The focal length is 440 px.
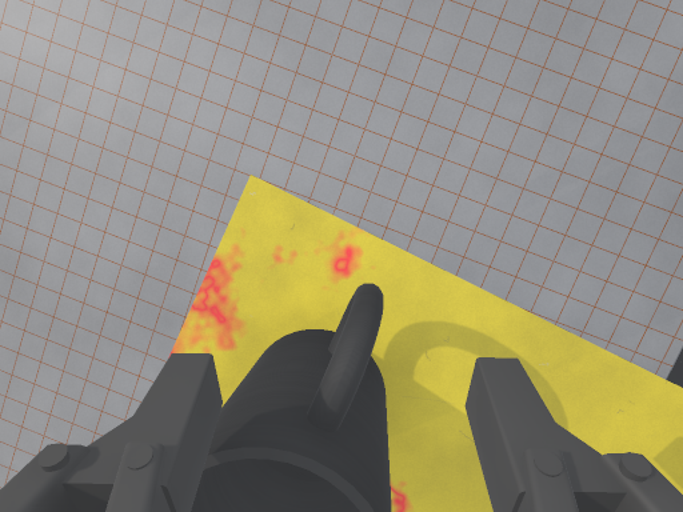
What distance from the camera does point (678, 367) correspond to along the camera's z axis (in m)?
0.567

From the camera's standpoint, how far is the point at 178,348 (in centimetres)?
21.6

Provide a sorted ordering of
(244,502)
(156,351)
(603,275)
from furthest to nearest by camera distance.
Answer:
(156,351)
(603,275)
(244,502)

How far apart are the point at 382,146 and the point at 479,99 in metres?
0.046

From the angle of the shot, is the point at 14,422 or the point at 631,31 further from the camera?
the point at 14,422

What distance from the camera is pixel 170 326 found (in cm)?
21.6

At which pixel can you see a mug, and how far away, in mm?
(303, 432), 117 mm

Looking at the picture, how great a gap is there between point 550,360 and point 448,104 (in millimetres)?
124

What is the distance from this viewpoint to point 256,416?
0.407ft

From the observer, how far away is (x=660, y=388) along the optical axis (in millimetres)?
200

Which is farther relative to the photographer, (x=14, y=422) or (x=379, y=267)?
(x=14, y=422)

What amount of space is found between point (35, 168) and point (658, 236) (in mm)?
286

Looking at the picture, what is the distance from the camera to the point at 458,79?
0.192m

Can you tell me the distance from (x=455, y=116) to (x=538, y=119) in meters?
0.035

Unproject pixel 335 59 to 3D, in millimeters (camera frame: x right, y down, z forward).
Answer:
(-3, -86, 195)

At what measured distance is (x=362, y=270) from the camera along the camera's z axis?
205 mm

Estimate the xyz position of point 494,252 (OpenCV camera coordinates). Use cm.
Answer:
(6.9, -0.2, 20.0)

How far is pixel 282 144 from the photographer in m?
0.201
